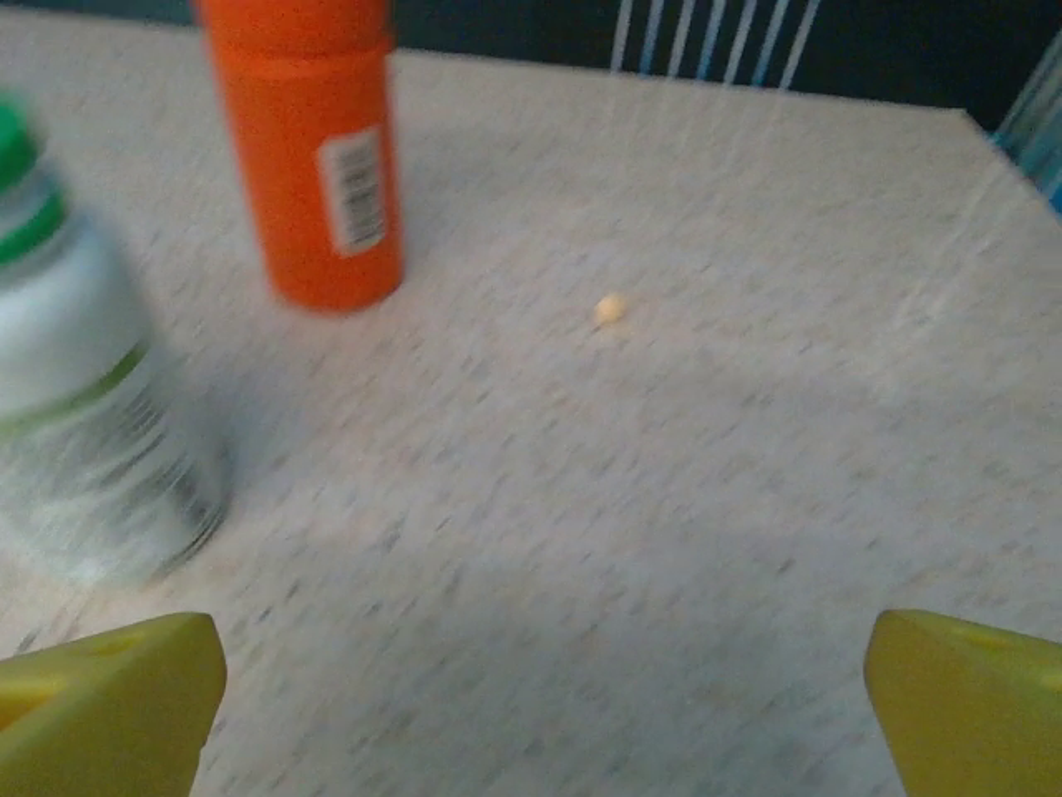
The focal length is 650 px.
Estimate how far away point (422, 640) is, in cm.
16.1
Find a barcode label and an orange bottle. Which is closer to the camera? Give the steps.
Barcode label: at (349, 158), depth ≈ 19.6 cm
Orange bottle: at (301, 65), depth ≈ 17.3 cm
Depths: 17.3 < 19.6
Closer to the camera: orange bottle
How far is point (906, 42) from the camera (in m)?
0.396
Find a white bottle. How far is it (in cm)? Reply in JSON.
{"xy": [112, 474], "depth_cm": 13.6}
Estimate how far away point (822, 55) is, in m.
0.403
